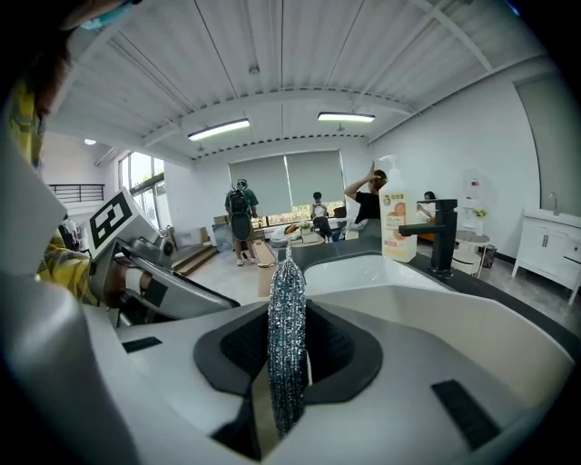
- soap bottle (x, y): <394, 224>
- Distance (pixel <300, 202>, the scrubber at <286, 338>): 380 cm
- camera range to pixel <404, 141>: 223 cm
